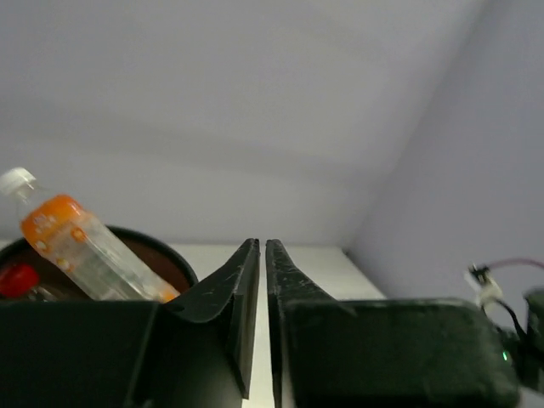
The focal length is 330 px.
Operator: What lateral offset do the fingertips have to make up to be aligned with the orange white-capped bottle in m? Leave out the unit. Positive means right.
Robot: -0.184
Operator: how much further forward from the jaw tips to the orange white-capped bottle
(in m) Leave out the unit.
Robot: 0.090
